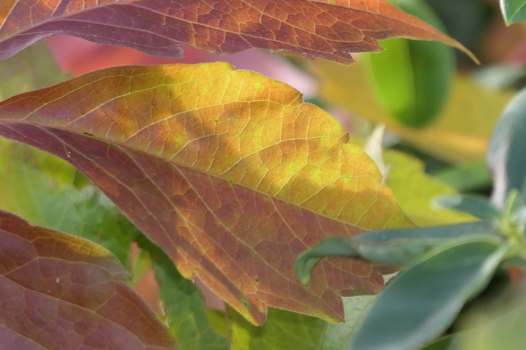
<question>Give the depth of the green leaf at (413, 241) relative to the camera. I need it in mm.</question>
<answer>142 millimetres</answer>
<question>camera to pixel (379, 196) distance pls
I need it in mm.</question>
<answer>160 millimetres</answer>
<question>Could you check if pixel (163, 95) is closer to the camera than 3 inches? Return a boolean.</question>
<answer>False</answer>
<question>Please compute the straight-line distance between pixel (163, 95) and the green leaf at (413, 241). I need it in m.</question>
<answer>0.065 metres</answer>
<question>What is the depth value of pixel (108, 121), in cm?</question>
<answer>16.1 centimetres</answer>
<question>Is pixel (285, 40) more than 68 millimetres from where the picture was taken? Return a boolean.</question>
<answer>True</answer>
